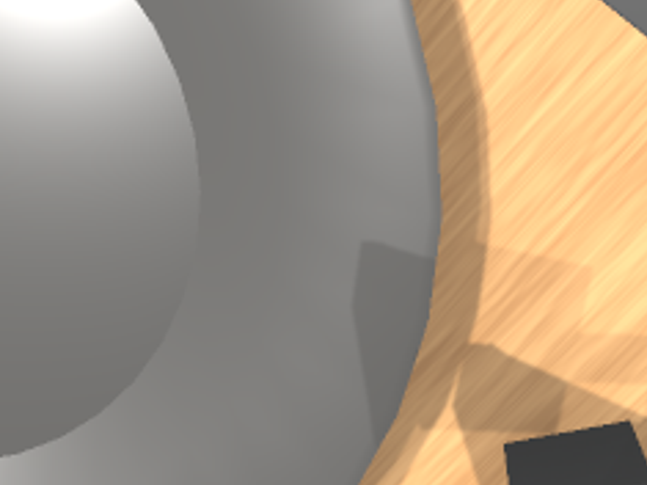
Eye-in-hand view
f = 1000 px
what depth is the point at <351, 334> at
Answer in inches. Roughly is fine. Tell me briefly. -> Somewhere near 9 inches.
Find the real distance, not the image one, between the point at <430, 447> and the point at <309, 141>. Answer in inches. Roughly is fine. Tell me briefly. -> 3 inches
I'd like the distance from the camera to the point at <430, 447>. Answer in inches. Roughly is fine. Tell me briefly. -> 10 inches.
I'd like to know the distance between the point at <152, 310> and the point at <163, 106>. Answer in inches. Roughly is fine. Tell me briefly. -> It comes to 2 inches.
